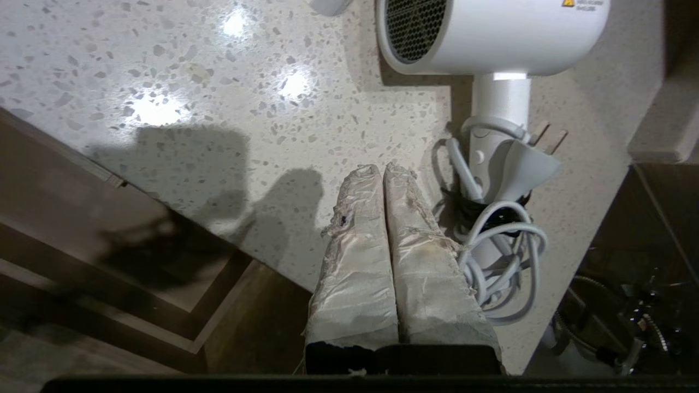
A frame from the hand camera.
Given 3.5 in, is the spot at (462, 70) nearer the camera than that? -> no
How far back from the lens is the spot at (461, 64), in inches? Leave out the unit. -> 7.1
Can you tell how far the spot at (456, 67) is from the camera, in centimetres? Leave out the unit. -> 18.3
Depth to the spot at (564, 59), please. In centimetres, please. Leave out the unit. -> 18.7
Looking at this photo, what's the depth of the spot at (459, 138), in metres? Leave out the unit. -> 0.244
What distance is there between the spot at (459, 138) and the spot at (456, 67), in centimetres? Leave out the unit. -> 7.0
